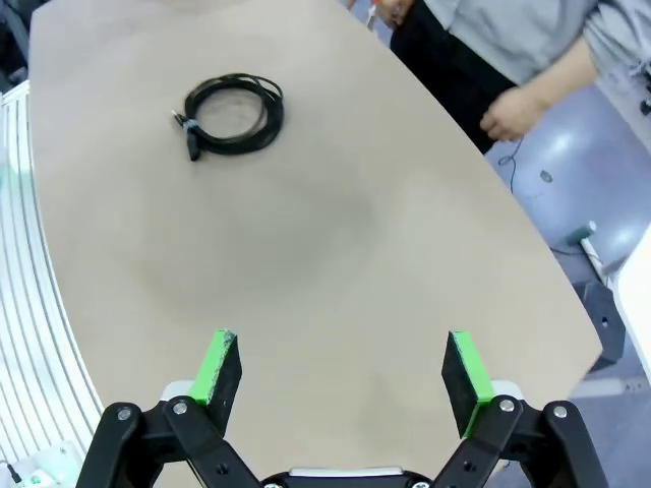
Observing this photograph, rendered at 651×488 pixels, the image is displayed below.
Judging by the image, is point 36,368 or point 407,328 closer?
point 407,328

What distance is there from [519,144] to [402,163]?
5.624 feet

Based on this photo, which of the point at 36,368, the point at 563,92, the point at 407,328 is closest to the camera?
the point at 407,328

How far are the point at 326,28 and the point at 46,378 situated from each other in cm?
75.5

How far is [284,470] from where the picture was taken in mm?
327

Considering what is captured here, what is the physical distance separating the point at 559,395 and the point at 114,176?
0.658 meters

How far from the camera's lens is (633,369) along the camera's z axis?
1337 mm

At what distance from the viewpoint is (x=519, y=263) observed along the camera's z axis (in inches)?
17.85

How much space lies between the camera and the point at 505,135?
62.1 cm

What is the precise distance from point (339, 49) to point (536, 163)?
169.1cm

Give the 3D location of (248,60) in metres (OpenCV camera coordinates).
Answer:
(-0.123, -0.298, 0.510)

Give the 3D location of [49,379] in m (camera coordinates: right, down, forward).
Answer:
(-0.439, 0.204, 0.432)

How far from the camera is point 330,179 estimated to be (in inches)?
17.81

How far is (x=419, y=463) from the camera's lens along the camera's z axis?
13.64 inches

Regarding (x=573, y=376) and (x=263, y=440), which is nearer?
(x=263, y=440)

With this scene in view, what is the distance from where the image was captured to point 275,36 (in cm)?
54.0

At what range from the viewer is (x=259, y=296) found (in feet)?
1.275

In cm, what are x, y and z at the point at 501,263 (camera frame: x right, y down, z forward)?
(23.3, 1.7, 44.9)

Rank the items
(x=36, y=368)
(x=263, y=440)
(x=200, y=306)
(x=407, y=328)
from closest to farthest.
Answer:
(x=263, y=440) < (x=200, y=306) < (x=407, y=328) < (x=36, y=368)

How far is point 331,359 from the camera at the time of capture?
14.81 inches

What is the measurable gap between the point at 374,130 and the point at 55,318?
577 mm

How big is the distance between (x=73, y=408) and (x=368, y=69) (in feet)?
2.329

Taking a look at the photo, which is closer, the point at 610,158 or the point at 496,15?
the point at 496,15
